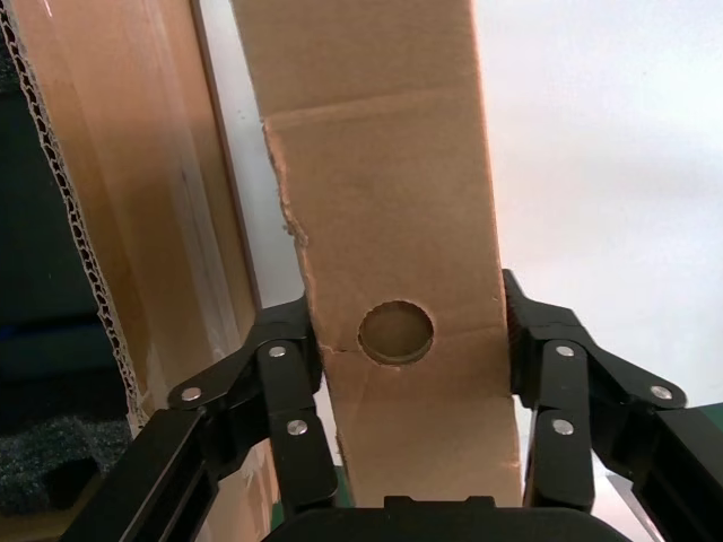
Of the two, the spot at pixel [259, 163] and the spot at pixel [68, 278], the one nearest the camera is the spot at pixel [259, 163].
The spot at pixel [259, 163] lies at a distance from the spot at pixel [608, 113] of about 246 mm.
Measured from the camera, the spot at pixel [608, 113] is 340 mm away.
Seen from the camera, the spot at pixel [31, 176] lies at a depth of 393 mm.
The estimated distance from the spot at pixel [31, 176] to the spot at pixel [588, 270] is 450 mm.
